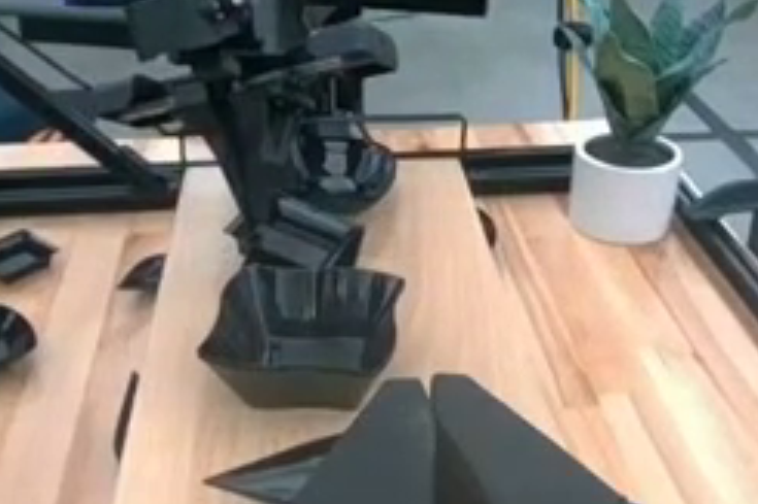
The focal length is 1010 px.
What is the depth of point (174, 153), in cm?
106.5
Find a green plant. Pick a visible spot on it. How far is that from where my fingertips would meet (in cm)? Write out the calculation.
Where the fingertips would meet: pixel (433, 420), depth ≈ 10.9 cm
Green plant: pixel (648, 60), depth ≈ 82.5 cm
Forward = object depth − fingertip depth = 82.5 − 10.9 = 71.6 cm
Right of the fingertips ≈ 24.6 cm
Down from the fingertips ≈ -17.5 cm
Total distance = √(forward² + right² + down²) = √(71.6² + 24.6² + (-17.5)²) = 77.7 cm
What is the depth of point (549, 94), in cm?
327.4
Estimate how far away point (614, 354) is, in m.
0.761
